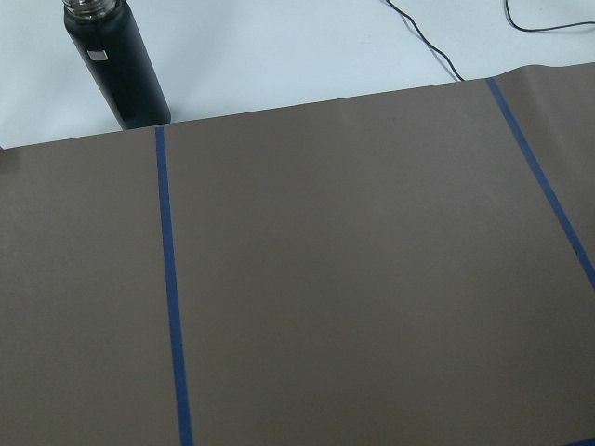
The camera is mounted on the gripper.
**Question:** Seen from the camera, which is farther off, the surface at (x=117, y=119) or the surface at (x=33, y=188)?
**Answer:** The surface at (x=117, y=119).

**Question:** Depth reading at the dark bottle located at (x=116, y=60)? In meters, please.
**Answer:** 0.486 m.

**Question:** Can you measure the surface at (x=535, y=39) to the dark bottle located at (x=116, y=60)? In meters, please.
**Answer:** 0.626 m.

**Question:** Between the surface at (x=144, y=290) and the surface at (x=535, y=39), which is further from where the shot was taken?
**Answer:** The surface at (x=535, y=39).

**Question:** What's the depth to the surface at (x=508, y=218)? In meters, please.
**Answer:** 0.444 m.

